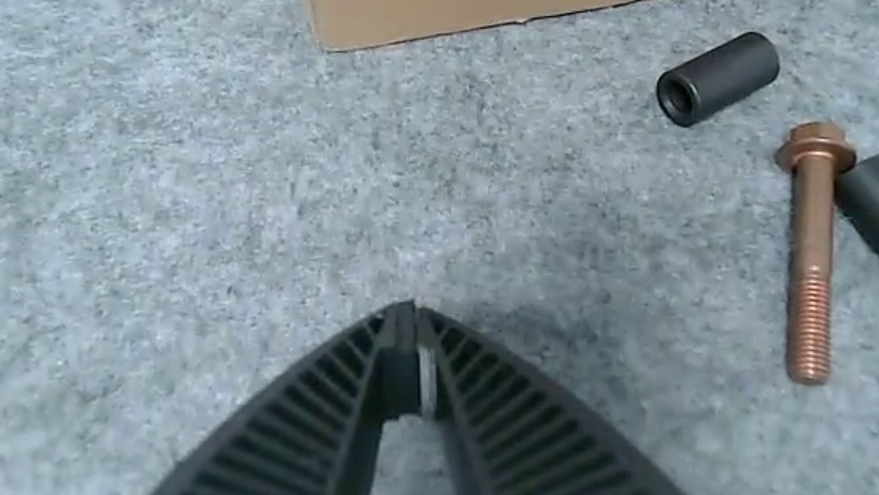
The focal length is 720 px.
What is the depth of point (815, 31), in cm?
22.8
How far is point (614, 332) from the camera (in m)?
0.186
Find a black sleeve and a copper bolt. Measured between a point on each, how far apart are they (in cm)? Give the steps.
Black sleeve: at (717, 75), depth ≈ 20.1 cm
Copper bolt: at (812, 256), depth ≈ 18.3 cm
Gap across the image ≈ 5.1 cm
Depth gap = 20.1 - 18.3 = 1.8 cm
Total distance = √(gap across the image² + depth gap²) = √(5.1² + 1.8²) = 5.4 cm
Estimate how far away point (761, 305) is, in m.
0.190
